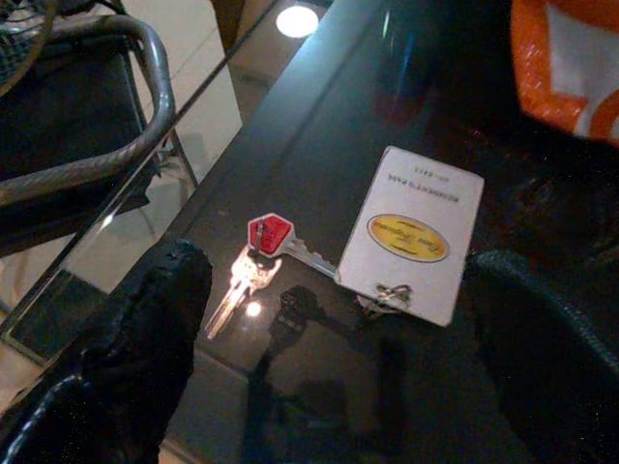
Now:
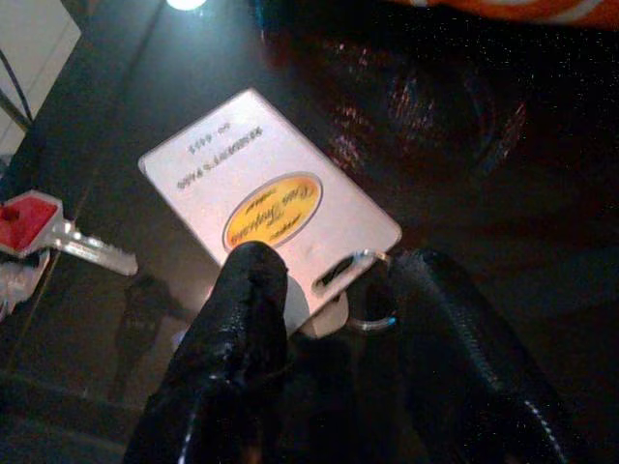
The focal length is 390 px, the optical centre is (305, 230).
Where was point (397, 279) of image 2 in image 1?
on the gripper
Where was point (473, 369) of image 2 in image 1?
on the gripper
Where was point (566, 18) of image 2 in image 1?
out of view
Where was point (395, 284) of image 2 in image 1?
on the gripper
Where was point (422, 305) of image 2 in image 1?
on the gripper
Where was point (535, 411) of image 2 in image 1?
on the gripper
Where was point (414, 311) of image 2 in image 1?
on the gripper
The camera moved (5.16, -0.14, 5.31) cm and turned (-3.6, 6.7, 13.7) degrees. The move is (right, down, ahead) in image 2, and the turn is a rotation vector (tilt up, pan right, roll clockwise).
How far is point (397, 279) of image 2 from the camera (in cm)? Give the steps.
Same point in image 1: it moves with the camera, so can't triangulate
Estimated depth: about 9.3 cm
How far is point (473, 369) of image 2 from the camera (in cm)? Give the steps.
Same point in image 1: it moves with the camera, so can't triangulate
Estimated depth: about 6.1 cm
